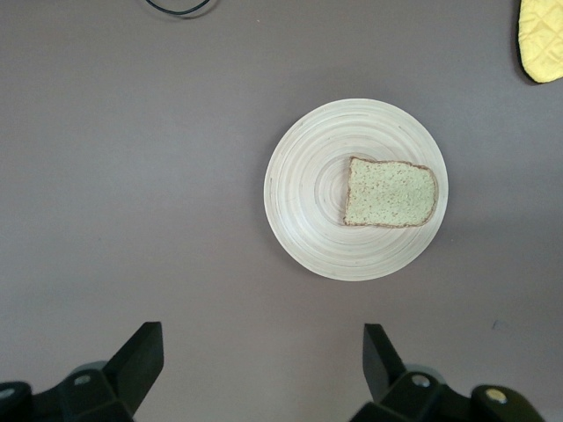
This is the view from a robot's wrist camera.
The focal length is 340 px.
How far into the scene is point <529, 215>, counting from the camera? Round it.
~59cm
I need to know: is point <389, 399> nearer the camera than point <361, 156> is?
yes
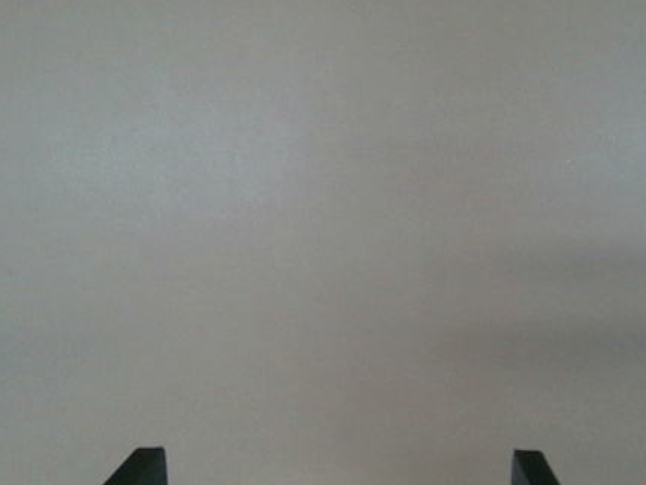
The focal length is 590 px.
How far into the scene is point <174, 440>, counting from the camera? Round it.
~64cm
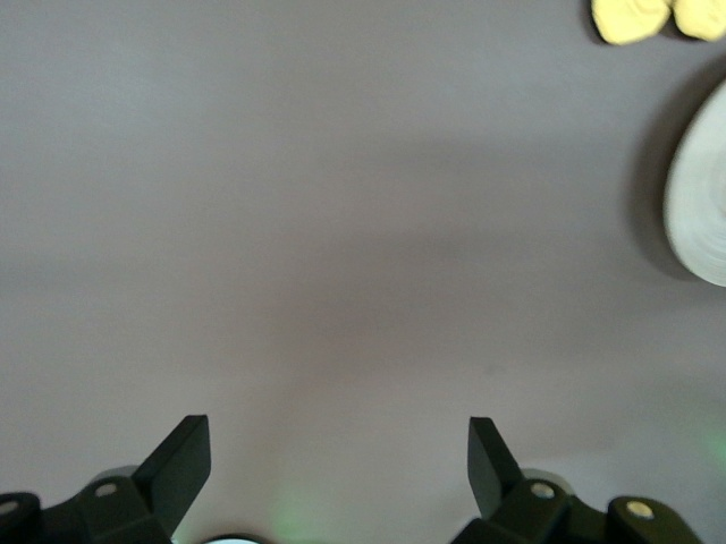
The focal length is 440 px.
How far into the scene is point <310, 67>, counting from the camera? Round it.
~44cm
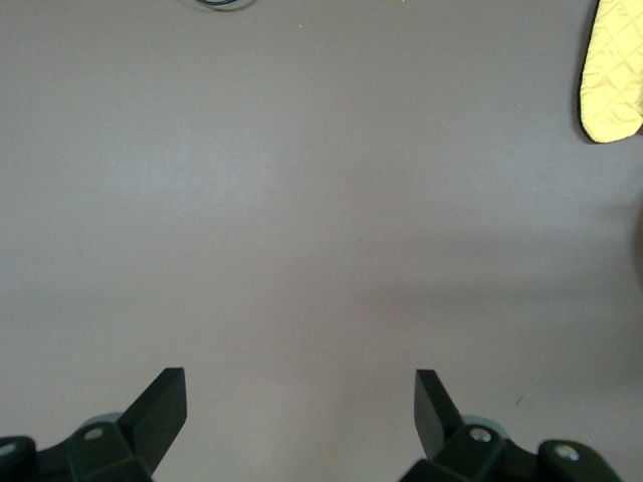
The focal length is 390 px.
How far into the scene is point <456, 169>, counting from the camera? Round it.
~59cm
